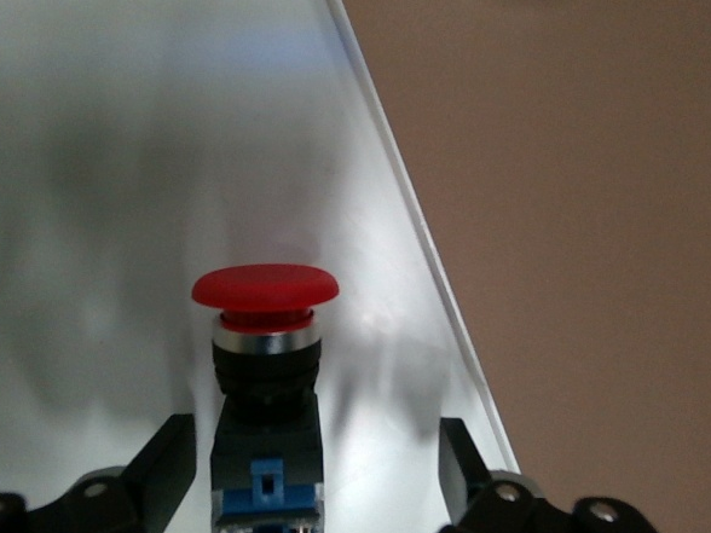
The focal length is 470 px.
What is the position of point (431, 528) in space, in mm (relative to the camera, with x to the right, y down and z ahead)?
(29, 102, 181)

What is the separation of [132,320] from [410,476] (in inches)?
4.58

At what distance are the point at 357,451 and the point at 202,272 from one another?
0.086 meters

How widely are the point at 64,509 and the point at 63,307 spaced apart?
7.6cm

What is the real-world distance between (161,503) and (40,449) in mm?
68

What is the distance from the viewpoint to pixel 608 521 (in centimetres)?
9.7

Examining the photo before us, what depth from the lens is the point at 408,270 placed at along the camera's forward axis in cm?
17.1

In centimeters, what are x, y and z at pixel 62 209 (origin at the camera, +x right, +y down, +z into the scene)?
(-9.8, -1.9, 15.4)

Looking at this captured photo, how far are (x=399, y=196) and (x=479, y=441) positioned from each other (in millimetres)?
111

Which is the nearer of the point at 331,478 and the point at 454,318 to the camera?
the point at 331,478

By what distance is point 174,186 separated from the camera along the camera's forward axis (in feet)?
0.515

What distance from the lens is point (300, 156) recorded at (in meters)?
0.162

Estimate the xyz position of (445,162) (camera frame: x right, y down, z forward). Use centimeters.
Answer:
(4.2, -4.9, 21.9)

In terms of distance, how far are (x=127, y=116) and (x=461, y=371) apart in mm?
149

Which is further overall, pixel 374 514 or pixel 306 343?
pixel 374 514

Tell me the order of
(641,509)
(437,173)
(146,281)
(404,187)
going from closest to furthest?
1. (146,281)
2. (404,187)
3. (437,173)
4. (641,509)

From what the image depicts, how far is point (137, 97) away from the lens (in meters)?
0.153

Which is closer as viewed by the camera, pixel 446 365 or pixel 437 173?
pixel 446 365

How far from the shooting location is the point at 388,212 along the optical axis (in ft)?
0.555

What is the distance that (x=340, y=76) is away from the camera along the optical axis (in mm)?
164

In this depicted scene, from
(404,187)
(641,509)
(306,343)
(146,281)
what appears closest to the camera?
(306,343)

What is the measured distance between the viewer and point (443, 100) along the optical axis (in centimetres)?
21.3

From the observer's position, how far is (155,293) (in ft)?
0.526
